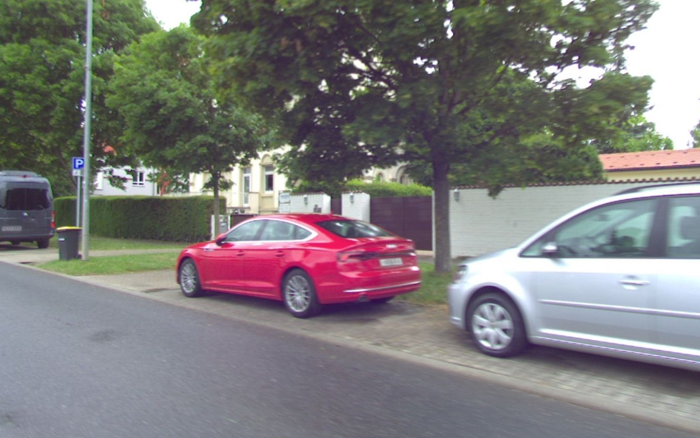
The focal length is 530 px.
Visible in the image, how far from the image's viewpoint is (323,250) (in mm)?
6876

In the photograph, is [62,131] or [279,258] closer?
[279,258]

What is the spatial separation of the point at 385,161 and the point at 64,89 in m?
16.8

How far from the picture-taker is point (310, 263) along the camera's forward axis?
692cm

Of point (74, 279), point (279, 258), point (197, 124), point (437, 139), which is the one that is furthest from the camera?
point (197, 124)

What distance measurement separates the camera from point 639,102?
279 inches

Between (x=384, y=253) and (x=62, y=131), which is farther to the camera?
(x=62, y=131)

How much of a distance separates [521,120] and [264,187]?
2705 centimetres

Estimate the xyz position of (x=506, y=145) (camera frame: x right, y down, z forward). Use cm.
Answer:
(269, -122, 882)

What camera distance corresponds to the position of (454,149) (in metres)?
10.0

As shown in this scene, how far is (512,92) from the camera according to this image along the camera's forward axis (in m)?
8.67

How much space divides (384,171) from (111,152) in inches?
741

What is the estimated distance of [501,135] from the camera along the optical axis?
9.64 meters

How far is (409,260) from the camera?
7278 mm

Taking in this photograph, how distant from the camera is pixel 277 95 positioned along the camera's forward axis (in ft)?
28.8

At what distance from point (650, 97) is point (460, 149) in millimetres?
3584

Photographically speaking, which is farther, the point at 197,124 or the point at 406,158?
the point at 197,124

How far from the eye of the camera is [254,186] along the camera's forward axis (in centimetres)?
3472

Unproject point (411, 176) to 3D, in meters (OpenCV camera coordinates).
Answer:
(1.20, -0.80, 10.17)

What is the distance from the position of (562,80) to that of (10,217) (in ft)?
61.1

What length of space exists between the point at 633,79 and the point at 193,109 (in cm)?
1087

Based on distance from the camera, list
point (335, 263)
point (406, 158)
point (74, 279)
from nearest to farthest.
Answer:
1. point (335, 263)
2. point (406, 158)
3. point (74, 279)

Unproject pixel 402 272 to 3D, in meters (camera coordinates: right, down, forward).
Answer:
(0.71, 0.69, 7.05)
